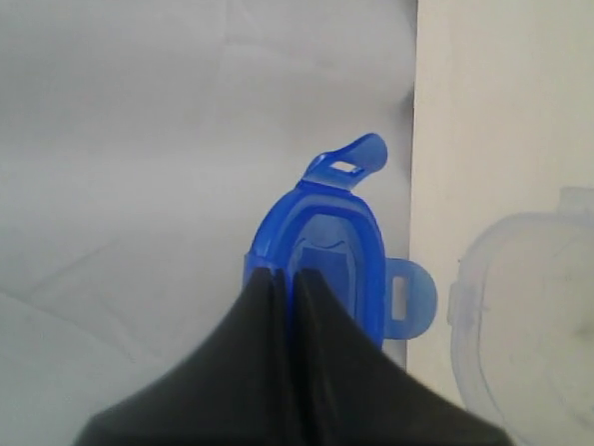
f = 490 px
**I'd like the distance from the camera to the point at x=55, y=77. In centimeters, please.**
The depth is 32.0 centimeters.

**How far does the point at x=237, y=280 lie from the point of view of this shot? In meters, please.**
Roughly 0.376 meters from the viewpoint.

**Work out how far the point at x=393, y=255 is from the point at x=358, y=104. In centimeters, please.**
About 13.8 centimeters.

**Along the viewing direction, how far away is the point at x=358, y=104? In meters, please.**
About 0.421 meters.

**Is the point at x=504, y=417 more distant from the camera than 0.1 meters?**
yes

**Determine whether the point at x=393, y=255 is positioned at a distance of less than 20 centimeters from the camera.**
no

